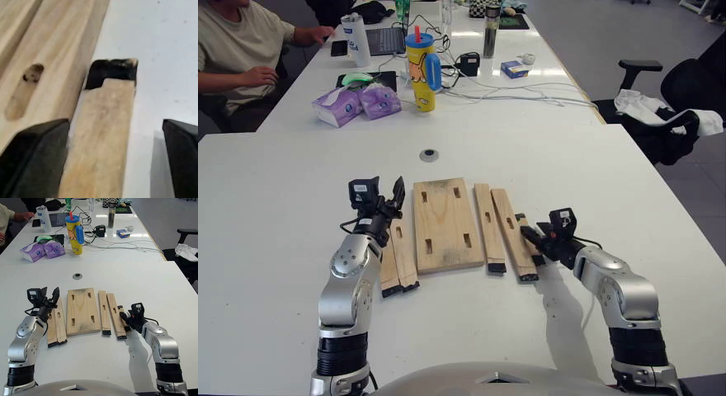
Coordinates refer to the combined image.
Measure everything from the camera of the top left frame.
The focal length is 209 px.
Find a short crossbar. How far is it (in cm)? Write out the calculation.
Pixel: (100, 148)
Endpoints: (66, 160), (124, 174)
Size in pixels = sqrt((124 - 66)^2 + (174 - 160)^2) = 60 px
Actual size ≈ 2.6 cm
Distance from the camera = focal length * actual size / size in pixels = 209 * 2.6 / 60 = 9.1 cm
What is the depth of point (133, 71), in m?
0.114
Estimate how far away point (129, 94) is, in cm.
10.6
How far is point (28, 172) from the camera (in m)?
0.062
